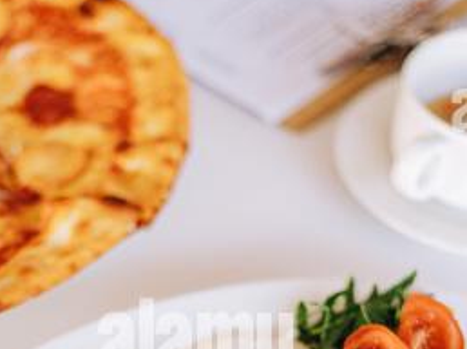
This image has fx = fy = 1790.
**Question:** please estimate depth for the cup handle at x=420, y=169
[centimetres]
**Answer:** Roughly 103 cm.

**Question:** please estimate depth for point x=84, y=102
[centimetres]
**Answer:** Roughly 112 cm.

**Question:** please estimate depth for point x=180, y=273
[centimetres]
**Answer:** Roughly 106 cm.

